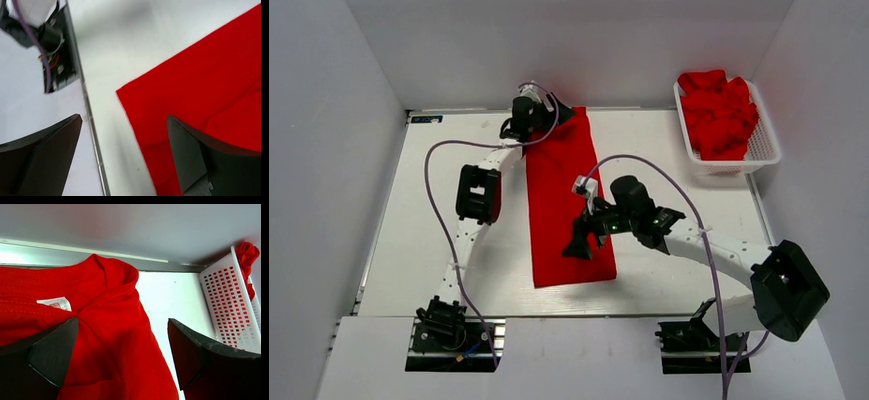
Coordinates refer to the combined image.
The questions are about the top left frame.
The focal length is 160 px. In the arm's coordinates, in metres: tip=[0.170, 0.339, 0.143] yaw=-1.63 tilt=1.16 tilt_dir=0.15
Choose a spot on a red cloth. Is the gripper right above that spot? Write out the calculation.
Red cloth: pixel (195, 93)
Spot straight below the gripper: (161, 126)
Error right in the image ≈ 0.057 m
Error up in the image ≈ 0.048 m
Image right, in the arm's axes = (cos(yaw), sin(yaw)) = (cos(-1.63), sin(-1.63)) = (-0.059, -0.998)
Image up, in the arm's axes = (-sin(yaw), cos(yaw)) = (0.998, -0.059)
Move = error right * image right + error up * image up = 0.057 * (-0.059, -0.998) + 0.048 * (0.998, -0.059) = (0.045, -0.060) m
Target = tip + move = (0.170, 0.339) + (0.045, -0.060) = (0.215, 0.279) m
Distance to move = sqrt(0.045^2 + (-0.060)^2) = 0.075 m
Lined up (within 0.02 m)? 0.075 >= 0.02, so no
